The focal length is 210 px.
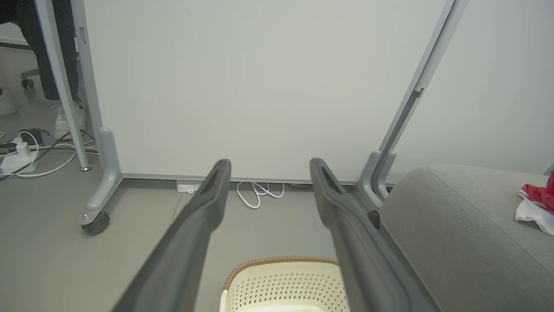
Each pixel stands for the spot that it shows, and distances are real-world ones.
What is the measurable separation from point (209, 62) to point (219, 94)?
92 mm

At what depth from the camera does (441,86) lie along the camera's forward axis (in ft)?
2.450

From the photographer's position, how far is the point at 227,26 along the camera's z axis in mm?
545

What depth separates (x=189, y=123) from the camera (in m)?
0.657

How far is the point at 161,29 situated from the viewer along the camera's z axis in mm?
521

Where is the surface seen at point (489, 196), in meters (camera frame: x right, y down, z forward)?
(0.476, 0.105, 0.456)

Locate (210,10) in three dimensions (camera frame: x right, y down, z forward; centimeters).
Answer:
(-16.8, -34.8, 52.1)

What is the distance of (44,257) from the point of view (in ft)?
1.616

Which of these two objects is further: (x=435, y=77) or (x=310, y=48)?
(x=435, y=77)

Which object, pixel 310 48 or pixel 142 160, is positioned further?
pixel 142 160

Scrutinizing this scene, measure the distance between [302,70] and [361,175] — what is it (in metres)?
0.525

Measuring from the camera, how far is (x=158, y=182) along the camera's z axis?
0.808 metres

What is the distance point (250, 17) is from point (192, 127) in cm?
35.9

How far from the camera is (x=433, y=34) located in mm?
650

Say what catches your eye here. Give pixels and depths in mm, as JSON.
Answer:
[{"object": "seat", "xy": [458, 225], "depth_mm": 445}]

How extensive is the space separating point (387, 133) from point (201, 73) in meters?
0.693

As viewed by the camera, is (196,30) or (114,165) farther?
(114,165)

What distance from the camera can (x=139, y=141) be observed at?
0.657m
